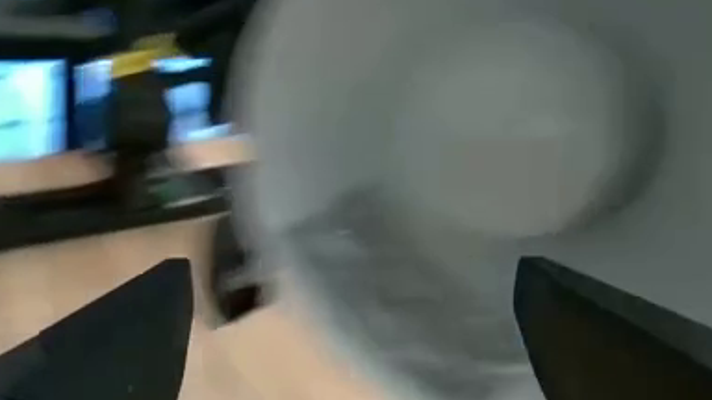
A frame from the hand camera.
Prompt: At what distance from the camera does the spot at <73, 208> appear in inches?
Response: 24.1 inches

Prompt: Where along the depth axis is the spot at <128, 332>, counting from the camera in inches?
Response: 2.9 inches

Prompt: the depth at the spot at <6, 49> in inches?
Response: 31.0 inches

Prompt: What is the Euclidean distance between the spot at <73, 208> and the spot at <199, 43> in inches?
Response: 14.5 inches

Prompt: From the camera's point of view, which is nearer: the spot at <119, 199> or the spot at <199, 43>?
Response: The spot at <199, 43>

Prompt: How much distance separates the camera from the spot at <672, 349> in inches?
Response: 2.9 inches

